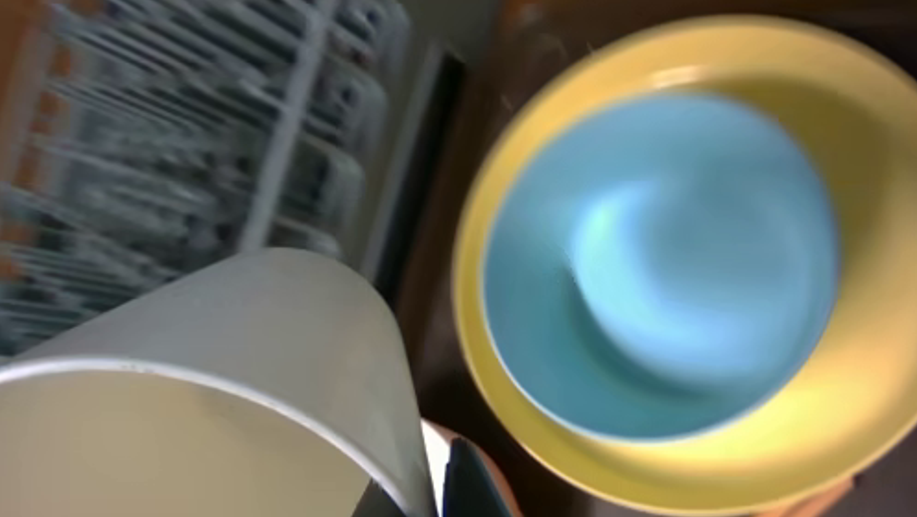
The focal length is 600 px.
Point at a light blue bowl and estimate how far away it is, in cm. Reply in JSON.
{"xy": [659, 270], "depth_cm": 23.9}
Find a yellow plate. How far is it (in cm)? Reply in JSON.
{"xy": [873, 130], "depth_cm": 19.4}
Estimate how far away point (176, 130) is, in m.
0.522
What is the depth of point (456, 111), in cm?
32.0
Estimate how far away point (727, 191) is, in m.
0.220
